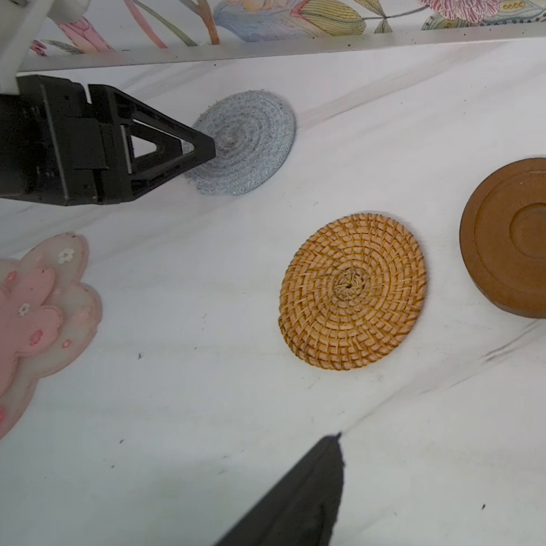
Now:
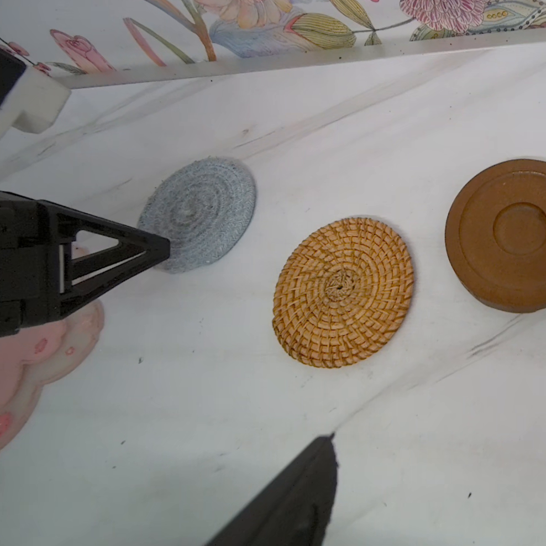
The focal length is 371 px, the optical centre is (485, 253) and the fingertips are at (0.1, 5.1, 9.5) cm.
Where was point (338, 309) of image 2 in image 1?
[347, 309]
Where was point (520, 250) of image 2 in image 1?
[537, 253]
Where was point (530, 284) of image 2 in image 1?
out of view
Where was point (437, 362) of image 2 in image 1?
[450, 367]
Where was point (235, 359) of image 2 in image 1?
[239, 357]
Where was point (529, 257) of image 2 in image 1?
out of view
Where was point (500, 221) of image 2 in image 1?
[517, 222]
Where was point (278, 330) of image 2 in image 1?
[284, 328]
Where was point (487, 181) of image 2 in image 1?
[503, 180]
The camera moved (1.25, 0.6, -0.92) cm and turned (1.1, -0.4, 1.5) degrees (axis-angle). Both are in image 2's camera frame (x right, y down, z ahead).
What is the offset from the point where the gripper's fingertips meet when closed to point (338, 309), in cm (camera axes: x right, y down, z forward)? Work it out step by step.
In image 1: (347, 309)
Lens distortion: small
Corrected for the turn = (347, 309) rotated by (-1.1, 0.4, -1.5) degrees = (351, 320)
Disparity in x = 351 − 338 = 13 px
Pixels from centre = 351 − 485 = -134 px
Depth = (focal length × move right − pixels from centre × move ahead) / disparity = (371 × 1.25 − (-134) × (-0.92)) / 13 = (463.75 − 123.28) / 13 = 340.47 / 13 = 26.2 cm
Right of the camera ≈ -10.4 cm
Down from the camera ≈ 3.7 cm
Offset = (right, down, depth) − fingertips = (-10.4, 3.7, 26.2) − (0.1, 5.1, 9.5) = (-10.5, -1.4, 16.7) cm
Is that point where the fingertips would close? no
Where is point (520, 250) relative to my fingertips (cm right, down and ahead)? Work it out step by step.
In image 1: (537, 253)
Lens distortion: small
Corrected for the turn = (537, 253) rotated by (-1.1, 0.4, -1.5) degrees = (540, 259)
Disparity in x = 540 − 520 = 20 px
Pixels from centre = 540 − 485 = 55 px
Depth = (focal length × move right − pixels from centre × move ahead) / disparity = (371 × 1.25 − 55 × (-0.92)) / 20 = (463.75 − (-50.6)) / 20 = 514.35 / 20 = 25.7 cm
Right of the camera = (x − centre x) × depth / focal length = (520 − 485) × 25.7 / 371 = 2.4 cm
Down from the camera = (y − centre y) × depth / focal length = (250 − 253) × 25.7 / 371 = -0.2 cm
Offset = (right, down, depth) − fingertips = (2.4, -0.2, 25.7) − (0.1, 5.1, 9.5) = (2.3, -5.3, 16.2) cm
Is that point where the fingertips would close? no
